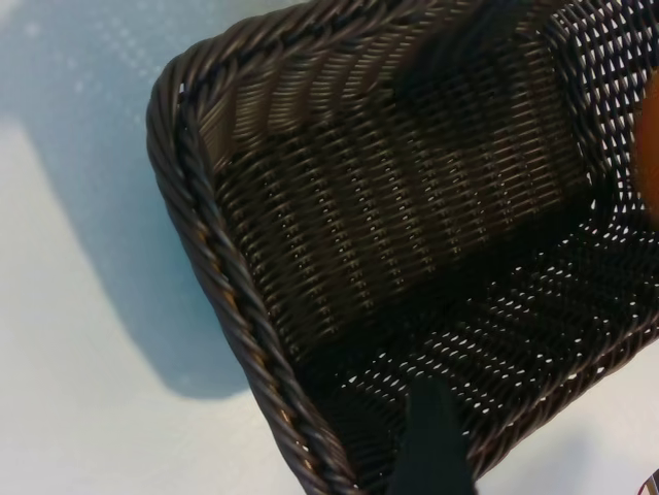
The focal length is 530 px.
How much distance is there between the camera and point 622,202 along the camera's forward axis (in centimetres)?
37.7

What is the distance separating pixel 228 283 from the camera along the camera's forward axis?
0.194 metres

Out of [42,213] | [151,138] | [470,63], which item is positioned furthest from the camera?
[470,63]

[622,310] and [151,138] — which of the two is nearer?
[151,138]

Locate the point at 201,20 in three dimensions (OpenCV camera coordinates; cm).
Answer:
(-6.8, -10.8, 27.2)

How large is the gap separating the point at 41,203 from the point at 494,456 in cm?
23.4

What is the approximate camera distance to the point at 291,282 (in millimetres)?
297

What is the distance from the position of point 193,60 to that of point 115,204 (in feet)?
0.346

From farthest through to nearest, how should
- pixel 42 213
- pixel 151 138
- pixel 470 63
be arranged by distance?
pixel 470 63 > pixel 42 213 > pixel 151 138

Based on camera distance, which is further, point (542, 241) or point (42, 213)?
point (542, 241)

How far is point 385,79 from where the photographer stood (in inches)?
11.95

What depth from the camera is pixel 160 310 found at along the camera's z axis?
0.277 metres

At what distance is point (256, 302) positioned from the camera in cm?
19.9

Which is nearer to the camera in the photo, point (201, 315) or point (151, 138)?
point (151, 138)

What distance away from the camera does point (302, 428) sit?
20.2 centimetres

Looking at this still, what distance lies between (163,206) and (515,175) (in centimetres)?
22.9

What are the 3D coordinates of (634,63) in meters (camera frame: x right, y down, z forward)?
(0.194, -0.111, 0.349)

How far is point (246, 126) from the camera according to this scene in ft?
0.852

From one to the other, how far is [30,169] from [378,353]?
8.14 inches

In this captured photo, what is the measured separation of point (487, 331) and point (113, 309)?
0.671ft

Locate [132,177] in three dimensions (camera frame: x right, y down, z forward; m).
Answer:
(-0.100, -0.028, 0.264)

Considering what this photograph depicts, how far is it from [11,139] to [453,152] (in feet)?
0.789

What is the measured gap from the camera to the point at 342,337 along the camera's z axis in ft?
1.032
